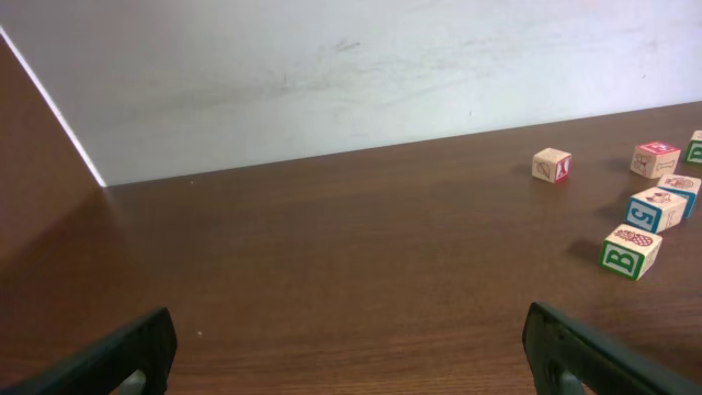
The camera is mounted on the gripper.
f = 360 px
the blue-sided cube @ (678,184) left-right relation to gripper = right
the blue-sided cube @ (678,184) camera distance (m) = 0.343
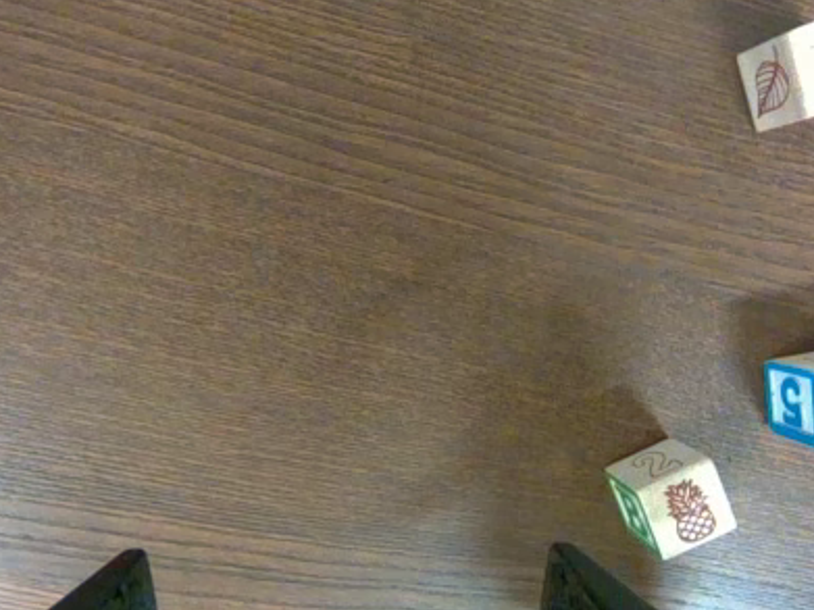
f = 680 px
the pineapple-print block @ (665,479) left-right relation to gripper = right
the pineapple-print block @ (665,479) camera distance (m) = 0.246
